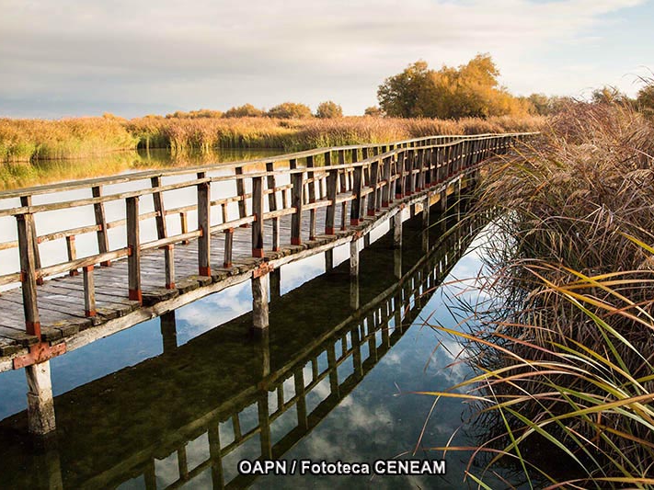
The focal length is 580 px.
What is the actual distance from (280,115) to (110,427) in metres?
76.5

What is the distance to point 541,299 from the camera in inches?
187

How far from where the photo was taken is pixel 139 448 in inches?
177

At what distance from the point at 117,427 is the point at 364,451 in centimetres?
204

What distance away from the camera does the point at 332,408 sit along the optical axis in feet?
17.2

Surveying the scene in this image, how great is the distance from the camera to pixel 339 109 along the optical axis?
256 feet

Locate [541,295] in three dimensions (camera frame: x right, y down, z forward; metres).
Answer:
(1.72, 0.41, 4.59)

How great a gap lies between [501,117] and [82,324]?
1478 inches

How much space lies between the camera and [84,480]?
410cm

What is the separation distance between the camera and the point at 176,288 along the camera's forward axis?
5.50 m

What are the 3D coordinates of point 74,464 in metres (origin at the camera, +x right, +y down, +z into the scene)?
(-1.83, 1.60, 4.24)

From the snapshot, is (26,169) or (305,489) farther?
(26,169)

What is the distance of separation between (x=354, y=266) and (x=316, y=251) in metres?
1.32

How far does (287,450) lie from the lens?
4.56m

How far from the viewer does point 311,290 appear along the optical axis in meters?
8.67

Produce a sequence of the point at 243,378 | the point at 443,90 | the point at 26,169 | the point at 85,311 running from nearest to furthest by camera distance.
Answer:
1. the point at 85,311
2. the point at 243,378
3. the point at 26,169
4. the point at 443,90

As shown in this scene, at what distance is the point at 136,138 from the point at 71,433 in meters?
33.4

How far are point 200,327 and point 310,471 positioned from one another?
3339mm

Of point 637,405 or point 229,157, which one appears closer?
point 637,405

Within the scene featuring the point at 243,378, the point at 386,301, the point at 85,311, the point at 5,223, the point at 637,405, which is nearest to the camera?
the point at 637,405

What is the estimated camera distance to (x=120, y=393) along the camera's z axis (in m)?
5.43

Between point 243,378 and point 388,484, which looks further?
point 243,378

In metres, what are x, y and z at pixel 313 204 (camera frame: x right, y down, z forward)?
(-0.18, -0.54, 7.68)
